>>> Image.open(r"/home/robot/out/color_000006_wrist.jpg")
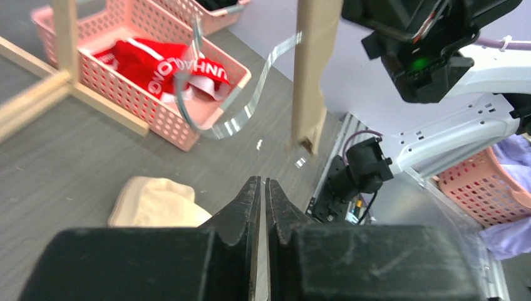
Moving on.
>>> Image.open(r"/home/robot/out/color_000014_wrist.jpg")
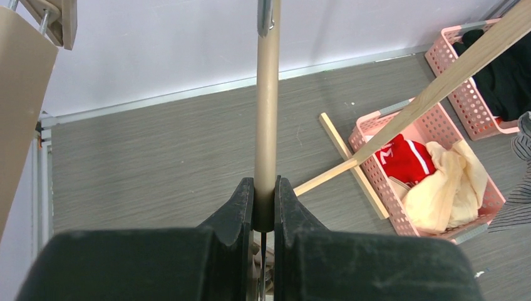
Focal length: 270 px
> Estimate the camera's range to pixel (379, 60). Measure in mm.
746
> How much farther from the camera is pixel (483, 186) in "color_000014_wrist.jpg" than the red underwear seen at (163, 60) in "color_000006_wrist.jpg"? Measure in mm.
75
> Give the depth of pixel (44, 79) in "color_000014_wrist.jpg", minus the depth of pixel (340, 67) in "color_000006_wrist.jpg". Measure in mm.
-627
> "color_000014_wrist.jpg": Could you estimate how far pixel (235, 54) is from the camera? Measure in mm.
610
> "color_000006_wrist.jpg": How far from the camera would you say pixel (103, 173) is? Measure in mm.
392
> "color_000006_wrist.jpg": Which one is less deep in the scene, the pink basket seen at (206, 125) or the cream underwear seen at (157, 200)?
cream underwear
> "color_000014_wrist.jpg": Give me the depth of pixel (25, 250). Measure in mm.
529
